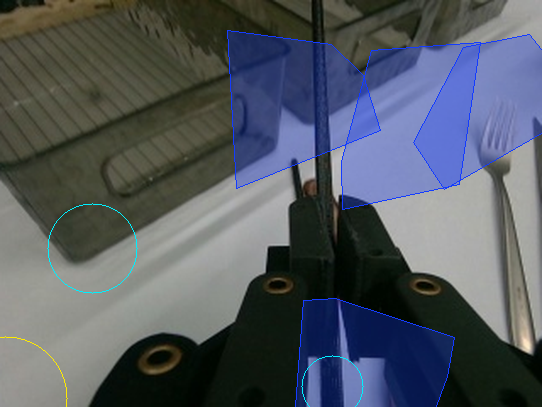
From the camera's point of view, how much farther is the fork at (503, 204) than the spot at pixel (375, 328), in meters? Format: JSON {"estimate_m": 0.162}
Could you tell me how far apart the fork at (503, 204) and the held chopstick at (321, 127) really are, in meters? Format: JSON {"estimate_m": 0.184}
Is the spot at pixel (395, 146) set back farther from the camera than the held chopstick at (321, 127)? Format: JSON {"estimate": true}
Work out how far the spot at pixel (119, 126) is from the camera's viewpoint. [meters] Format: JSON {"estimate_m": 0.164}
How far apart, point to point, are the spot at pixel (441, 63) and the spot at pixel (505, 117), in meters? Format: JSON {"estimate_m": 0.087}
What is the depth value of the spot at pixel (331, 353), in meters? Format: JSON {"estimate_m": 0.084}
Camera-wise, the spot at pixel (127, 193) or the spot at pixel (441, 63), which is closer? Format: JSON {"estimate": "spot at pixel (127, 193)"}
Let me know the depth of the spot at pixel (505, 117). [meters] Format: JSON {"estimate_m": 0.299}
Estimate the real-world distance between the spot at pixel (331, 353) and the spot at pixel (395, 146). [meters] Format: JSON {"estimate_m": 0.222}
